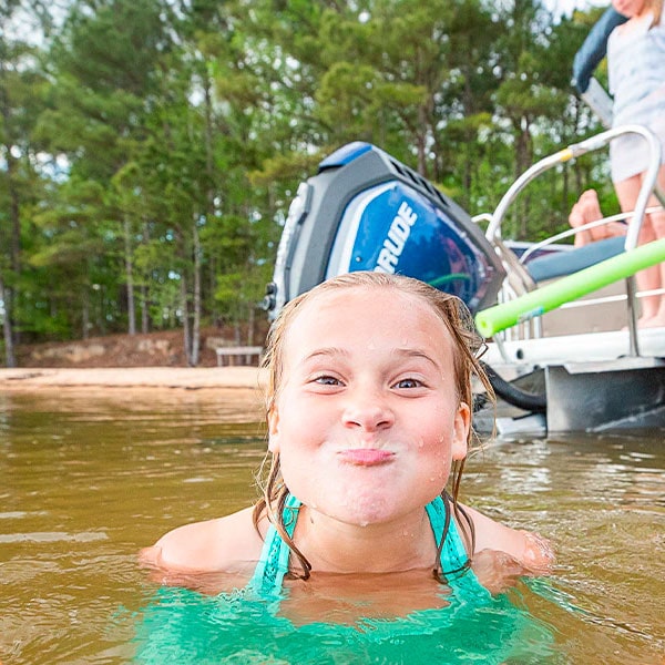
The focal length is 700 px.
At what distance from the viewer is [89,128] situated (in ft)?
67.5

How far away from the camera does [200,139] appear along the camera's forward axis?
2025 centimetres

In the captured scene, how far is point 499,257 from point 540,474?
117 cm

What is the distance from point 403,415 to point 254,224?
1820cm

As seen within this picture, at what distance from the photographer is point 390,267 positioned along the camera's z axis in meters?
3.19

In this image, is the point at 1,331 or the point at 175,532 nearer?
the point at 175,532

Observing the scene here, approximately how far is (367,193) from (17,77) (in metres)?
23.1

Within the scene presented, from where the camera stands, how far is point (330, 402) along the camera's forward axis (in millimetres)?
1207

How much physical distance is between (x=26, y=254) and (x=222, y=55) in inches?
428

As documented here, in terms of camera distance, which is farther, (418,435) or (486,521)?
(486,521)

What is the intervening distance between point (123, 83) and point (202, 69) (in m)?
3.70

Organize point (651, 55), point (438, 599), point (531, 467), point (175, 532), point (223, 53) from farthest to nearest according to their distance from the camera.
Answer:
point (223, 53) > point (651, 55) > point (531, 467) > point (175, 532) > point (438, 599)

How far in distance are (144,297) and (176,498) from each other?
19454 mm

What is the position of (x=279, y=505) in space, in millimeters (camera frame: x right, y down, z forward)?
(-121, 397, 1593)

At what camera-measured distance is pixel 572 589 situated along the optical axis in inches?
57.2

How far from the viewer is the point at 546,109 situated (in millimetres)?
15641

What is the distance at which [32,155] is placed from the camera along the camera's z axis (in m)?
25.4

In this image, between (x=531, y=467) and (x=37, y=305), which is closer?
(x=531, y=467)

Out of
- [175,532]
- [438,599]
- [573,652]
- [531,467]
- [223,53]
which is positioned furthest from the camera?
[223,53]

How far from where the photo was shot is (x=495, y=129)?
1786 cm

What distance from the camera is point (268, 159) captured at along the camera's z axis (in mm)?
16547

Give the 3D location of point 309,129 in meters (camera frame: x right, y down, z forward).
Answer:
(-0.58, -5.19, 17.77)

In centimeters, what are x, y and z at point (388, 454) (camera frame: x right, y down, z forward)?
(9, 20, 114)
